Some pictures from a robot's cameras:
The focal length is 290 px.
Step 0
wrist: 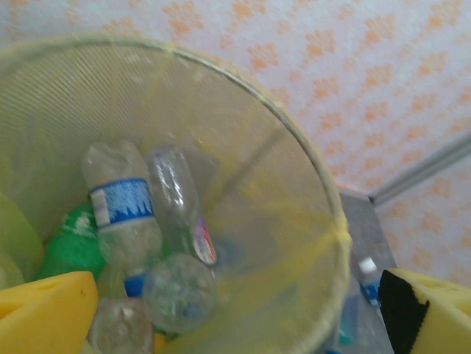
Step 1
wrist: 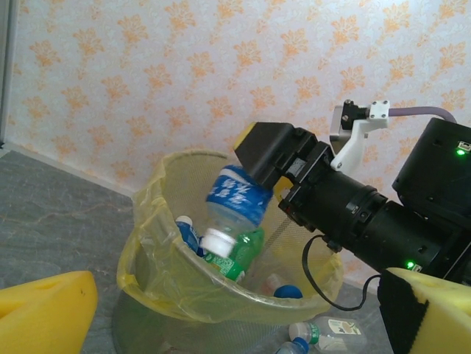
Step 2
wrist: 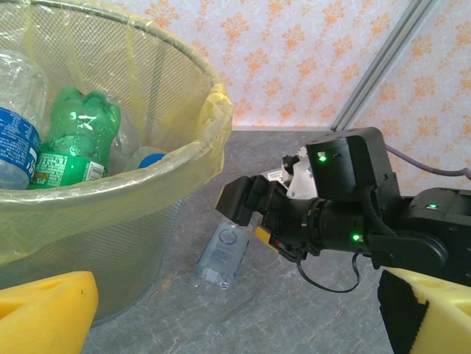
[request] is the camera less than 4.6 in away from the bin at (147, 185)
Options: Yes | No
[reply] No
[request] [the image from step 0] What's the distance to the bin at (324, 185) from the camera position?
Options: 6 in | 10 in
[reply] 10 in
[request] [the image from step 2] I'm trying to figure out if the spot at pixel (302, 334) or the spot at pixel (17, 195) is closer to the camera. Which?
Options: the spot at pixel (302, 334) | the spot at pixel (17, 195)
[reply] the spot at pixel (17, 195)
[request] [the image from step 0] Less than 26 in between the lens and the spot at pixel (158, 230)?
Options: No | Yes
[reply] Yes
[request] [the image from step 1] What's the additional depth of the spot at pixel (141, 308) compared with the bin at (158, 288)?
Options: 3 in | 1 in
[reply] 3 in
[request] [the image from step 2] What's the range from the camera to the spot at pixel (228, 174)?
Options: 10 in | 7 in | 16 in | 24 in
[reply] 24 in
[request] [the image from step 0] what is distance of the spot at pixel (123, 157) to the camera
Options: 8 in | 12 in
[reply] 12 in
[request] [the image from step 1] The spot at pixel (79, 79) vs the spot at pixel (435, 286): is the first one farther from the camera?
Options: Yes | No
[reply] Yes
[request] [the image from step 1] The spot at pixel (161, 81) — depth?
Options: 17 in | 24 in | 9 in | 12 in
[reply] 24 in
